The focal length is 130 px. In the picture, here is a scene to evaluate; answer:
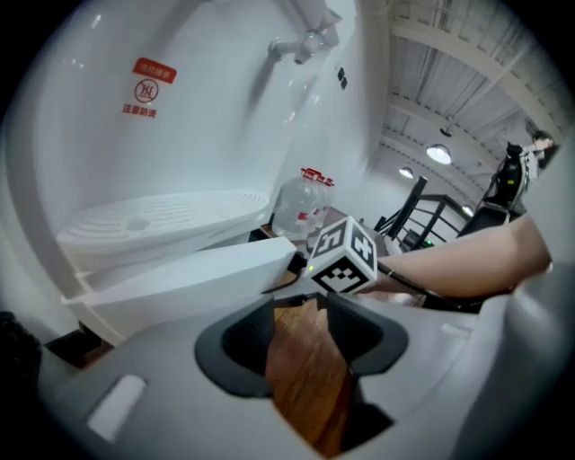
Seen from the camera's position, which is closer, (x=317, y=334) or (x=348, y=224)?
(x=348, y=224)

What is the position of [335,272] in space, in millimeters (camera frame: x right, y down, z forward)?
(47, 46, 133)

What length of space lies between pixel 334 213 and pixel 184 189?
2.431m

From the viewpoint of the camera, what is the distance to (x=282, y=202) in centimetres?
90.2

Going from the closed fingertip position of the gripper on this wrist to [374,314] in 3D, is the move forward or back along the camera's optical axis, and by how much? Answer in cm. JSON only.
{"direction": "back", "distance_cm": 4.6}

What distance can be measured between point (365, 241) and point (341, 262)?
51 mm

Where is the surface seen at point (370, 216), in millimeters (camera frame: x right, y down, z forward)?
(2709, -409, 4184)

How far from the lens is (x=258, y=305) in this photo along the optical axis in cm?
8.5

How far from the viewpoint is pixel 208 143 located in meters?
0.112

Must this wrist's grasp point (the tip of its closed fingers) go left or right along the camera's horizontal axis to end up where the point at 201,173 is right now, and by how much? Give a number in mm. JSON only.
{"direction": "left", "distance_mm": 104}

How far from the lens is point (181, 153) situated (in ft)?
0.310

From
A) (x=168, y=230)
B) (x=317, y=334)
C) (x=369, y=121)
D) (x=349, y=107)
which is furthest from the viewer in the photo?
(x=369, y=121)

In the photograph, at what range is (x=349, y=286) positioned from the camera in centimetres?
13.8

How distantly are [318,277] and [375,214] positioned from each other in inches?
194.47

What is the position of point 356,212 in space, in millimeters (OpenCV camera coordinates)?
(2237, -535, 4331)

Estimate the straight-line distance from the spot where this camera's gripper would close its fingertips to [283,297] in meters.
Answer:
0.088

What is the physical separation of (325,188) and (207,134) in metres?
1.114

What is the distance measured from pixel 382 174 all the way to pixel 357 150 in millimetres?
2836

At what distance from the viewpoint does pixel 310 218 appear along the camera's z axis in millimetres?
984

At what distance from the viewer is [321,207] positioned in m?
1.186

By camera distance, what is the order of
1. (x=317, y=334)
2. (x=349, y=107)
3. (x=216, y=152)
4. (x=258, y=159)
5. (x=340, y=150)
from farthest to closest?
1. (x=340, y=150)
2. (x=349, y=107)
3. (x=317, y=334)
4. (x=258, y=159)
5. (x=216, y=152)

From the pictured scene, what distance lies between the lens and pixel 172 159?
90mm

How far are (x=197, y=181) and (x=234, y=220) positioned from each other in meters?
0.064

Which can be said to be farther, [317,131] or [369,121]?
[369,121]

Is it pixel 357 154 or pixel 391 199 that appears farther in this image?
pixel 391 199

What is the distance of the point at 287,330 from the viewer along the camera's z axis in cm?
42.0

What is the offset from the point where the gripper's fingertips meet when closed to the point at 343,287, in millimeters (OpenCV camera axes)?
(52, 13, 30)
